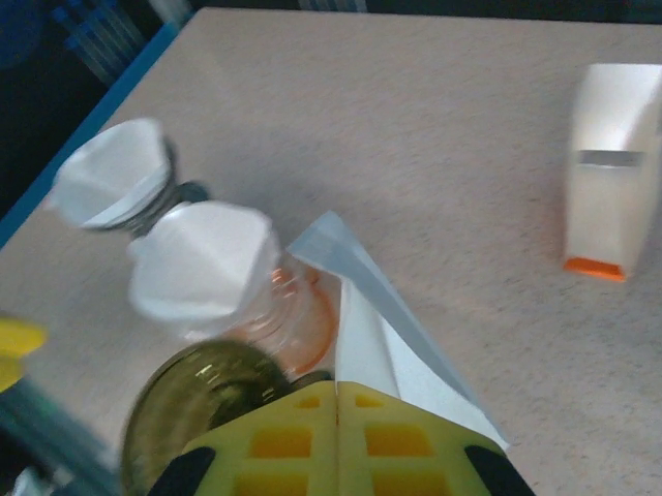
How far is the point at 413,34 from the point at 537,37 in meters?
0.170

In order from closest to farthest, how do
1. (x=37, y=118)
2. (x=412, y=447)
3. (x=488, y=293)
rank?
1. (x=412, y=447)
2. (x=488, y=293)
3. (x=37, y=118)

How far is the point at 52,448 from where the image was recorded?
1.464 feet

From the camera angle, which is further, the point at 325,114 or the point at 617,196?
the point at 325,114

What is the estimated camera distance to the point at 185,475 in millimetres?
56

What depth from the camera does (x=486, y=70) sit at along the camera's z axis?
0.526m

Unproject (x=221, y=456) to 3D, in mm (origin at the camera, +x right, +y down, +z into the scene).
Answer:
(-17, 31, 61)

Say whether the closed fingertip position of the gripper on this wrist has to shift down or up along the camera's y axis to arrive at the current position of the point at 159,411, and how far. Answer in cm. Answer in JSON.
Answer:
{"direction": "down", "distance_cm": 5.4}

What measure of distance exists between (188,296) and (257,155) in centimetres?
30.8

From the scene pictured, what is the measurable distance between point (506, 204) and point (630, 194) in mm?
126

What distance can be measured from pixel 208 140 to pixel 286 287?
14.37 inches

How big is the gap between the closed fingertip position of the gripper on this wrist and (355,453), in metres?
0.032

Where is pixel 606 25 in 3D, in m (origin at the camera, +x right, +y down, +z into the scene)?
(0.346, -0.286, 0.505)

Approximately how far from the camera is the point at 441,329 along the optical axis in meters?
0.391

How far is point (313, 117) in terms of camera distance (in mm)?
575

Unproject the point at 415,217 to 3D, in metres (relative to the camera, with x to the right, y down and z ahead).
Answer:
(0.093, -0.039, 0.455)

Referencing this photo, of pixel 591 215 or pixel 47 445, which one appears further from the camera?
pixel 47 445

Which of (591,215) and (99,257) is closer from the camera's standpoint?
(591,215)

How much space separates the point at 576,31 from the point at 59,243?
2.555 ft

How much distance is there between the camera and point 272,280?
0.925 feet

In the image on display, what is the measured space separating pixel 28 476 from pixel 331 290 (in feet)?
1.143

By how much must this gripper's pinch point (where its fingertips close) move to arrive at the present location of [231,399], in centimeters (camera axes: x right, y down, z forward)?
(-5.6, 4.4, 12.3)

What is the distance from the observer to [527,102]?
0.485 m

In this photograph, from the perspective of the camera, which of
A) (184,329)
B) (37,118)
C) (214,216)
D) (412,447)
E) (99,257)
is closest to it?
(412,447)

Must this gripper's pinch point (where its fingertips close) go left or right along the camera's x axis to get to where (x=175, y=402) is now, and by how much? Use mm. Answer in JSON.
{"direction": "left", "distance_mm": 88}

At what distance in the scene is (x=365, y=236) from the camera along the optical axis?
0.463m

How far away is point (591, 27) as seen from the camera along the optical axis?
0.511 metres
